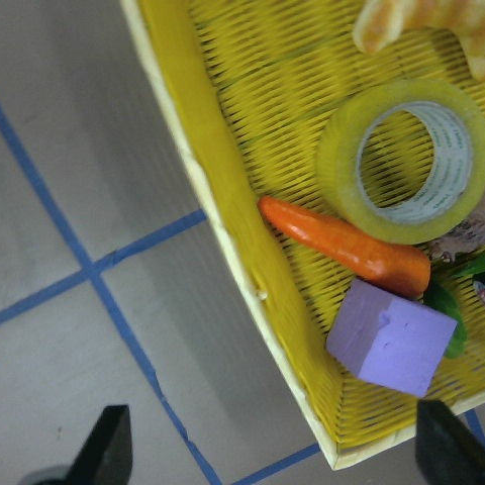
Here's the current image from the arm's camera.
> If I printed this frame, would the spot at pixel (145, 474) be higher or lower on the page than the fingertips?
Lower.
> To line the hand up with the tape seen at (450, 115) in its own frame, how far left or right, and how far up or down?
Right by 5.1 inches, up by 5.0 inches.
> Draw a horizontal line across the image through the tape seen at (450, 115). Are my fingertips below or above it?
Below.
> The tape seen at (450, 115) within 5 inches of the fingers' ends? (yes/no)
No.
